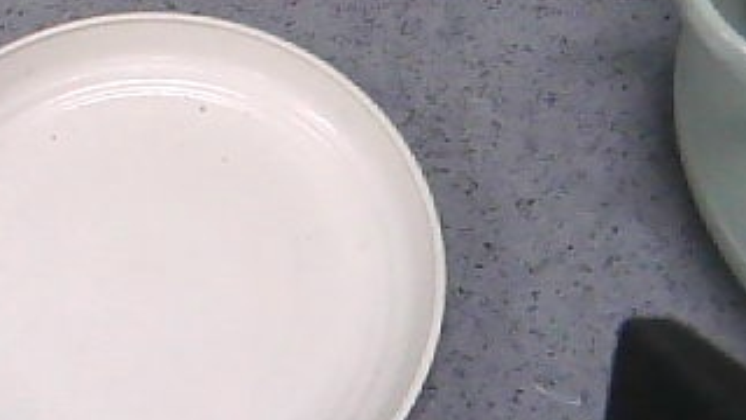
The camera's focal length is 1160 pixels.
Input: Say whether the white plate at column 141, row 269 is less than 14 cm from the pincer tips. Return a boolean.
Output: False
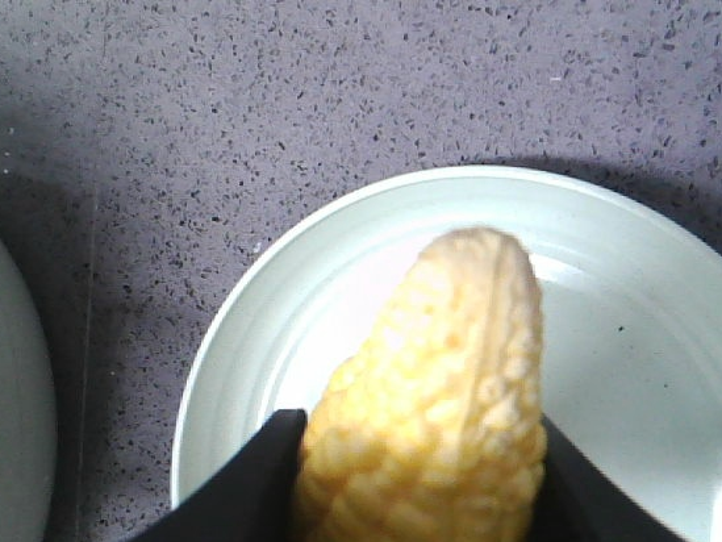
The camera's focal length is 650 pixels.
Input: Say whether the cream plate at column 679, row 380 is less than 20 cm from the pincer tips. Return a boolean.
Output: True
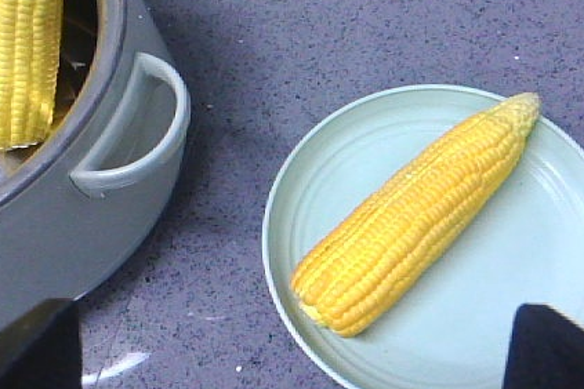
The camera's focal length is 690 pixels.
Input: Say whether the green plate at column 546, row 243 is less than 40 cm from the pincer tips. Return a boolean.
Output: True
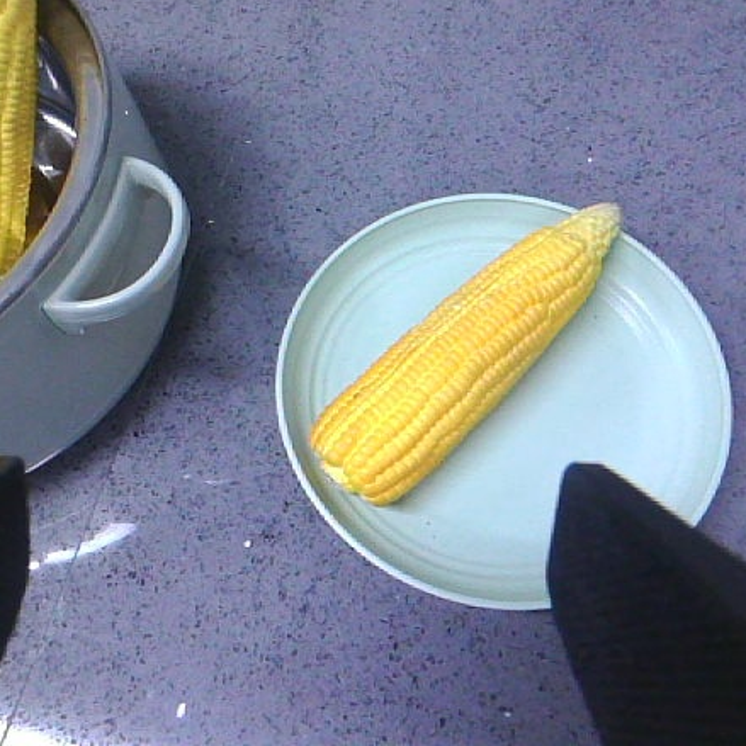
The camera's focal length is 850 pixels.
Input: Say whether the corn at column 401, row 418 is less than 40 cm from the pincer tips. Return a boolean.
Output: True
